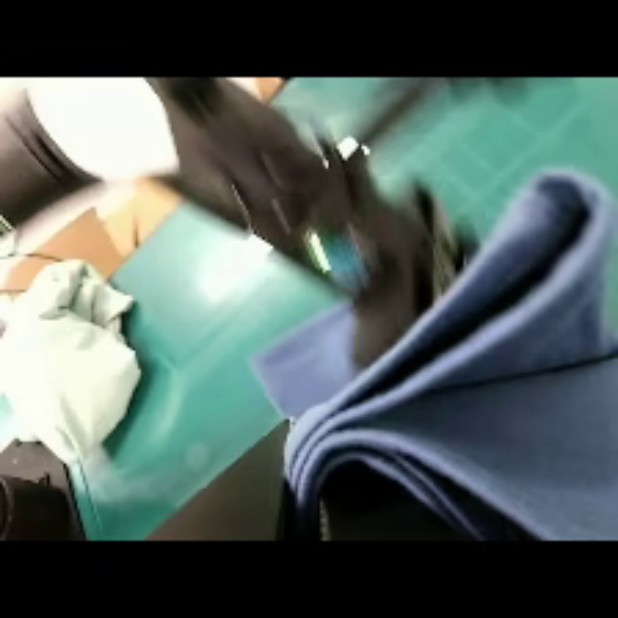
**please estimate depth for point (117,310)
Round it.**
69 cm, roughly.

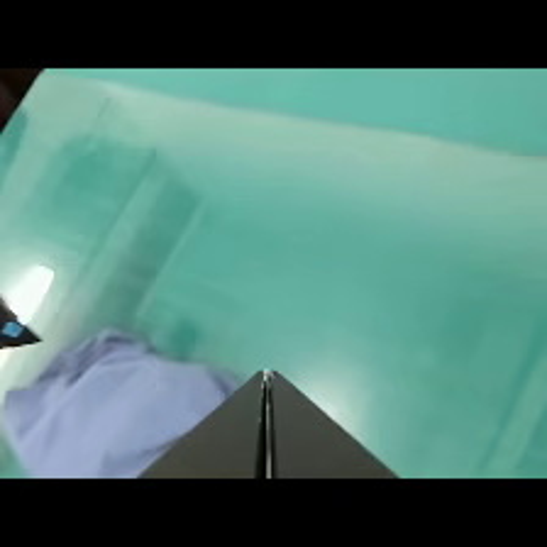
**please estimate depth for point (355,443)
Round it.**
12 cm, roughly.

